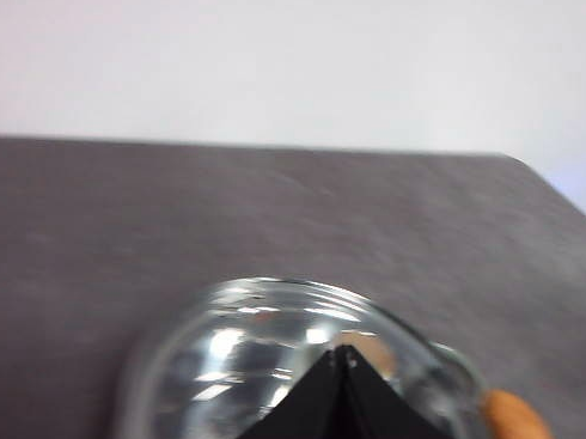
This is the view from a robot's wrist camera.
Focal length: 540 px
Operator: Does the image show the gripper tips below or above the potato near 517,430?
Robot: In the image, the gripper tips are above the potato near 517,430.
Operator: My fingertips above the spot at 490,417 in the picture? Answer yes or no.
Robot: Yes.
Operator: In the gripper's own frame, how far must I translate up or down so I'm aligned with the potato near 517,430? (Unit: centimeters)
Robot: It's 24.6 cm down.
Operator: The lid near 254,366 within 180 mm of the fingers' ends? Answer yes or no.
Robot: no
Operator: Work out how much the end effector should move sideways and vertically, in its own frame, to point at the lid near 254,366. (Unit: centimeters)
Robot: You'd move 6.4 cm to the left and 14.4 cm down.
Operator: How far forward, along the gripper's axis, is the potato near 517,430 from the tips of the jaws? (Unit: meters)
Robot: 0.287 m ahead.
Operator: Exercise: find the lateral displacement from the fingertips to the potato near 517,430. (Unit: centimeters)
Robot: That's 15.7 cm to the right.
